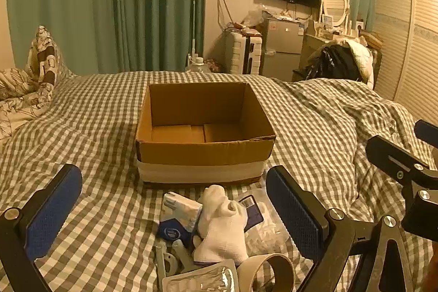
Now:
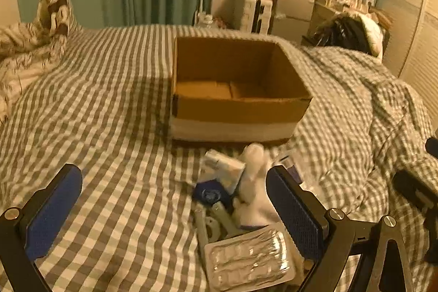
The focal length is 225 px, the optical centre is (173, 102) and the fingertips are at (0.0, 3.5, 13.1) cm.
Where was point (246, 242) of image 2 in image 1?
[198, 277]
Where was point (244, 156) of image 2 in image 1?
[203, 197]
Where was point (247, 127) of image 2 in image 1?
[213, 169]
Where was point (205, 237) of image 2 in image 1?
[163, 271]
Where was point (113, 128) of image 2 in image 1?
[88, 171]
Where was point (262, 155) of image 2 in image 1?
[220, 196]
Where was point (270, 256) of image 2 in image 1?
[218, 291]
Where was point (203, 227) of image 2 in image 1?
[162, 261]
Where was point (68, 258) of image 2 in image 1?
[48, 278]
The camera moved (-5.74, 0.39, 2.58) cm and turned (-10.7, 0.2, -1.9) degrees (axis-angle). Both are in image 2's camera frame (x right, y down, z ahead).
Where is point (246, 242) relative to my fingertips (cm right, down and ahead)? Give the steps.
Match in image 1: (198, 277)
Lens distortion: too large to triangulate
Estimated depth ≈ 19.7 cm
Right of the camera ≈ 7.9 cm
Down from the camera ≈ 15.0 cm
Offset = (right, down, depth) - fingertips = (7.9, 15.0, 19.7) - (0.0, 3.5, 13.1) = (7.9, 11.5, 6.6) cm
Between the fingers? no
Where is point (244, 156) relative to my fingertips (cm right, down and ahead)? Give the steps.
Match in image 1: (203, 197)
Lens distortion: small
Without the rotation = (203, 197) rotated by (10.7, -0.2, 1.9) degrees = (198, 151)
Shift in x = 198 - 244 = -46 px
Pixels from centre = 198 - 173 = 25 px
Depth = (focal length × move right - pixels from centre × move ahead) / shift = (225 × (-5.74) - 25 × 2.58) / (-46) = (-1291.5 - 64.5) / (-46) = -1356 / (-46) = 29.5 cm
Right of the camera ≈ 9.9 cm
Down from the camera ≈ 7.5 cm
Offset = (right, down, depth) - fingertips = (9.9, 7.5, 29.5) - (0.0, 3.5, 13.1) = (9.9, 4.0, 16.4) cm
Between the fingers? no
